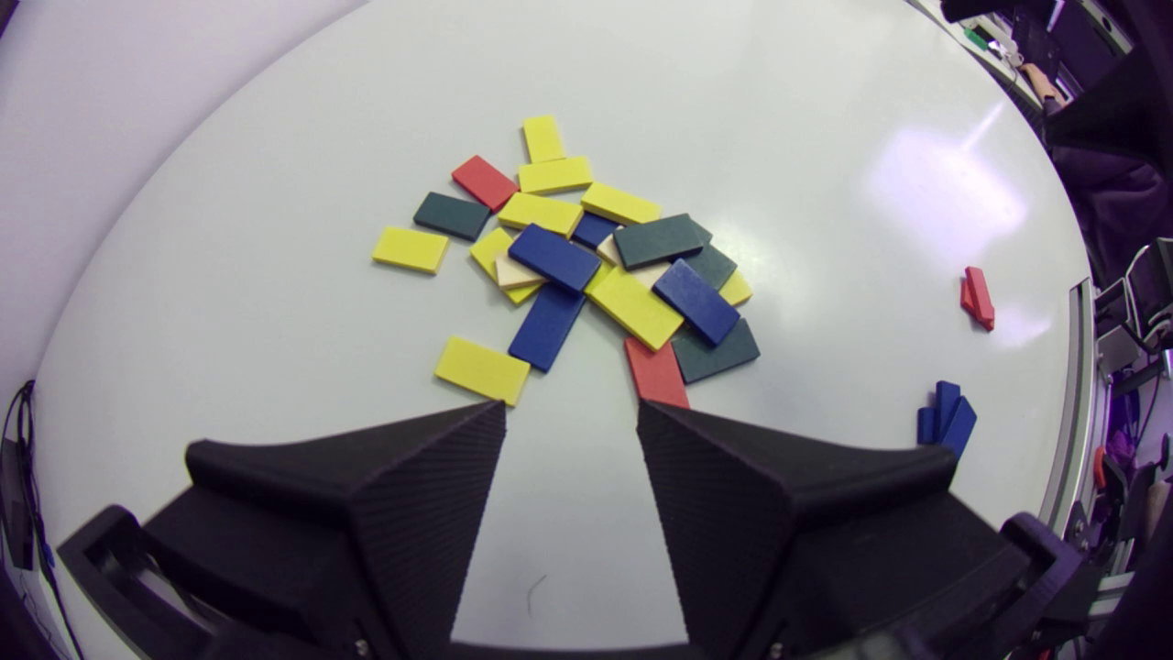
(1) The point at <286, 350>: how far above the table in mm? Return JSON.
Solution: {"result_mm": 0}
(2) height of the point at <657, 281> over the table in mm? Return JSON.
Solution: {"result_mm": 16}
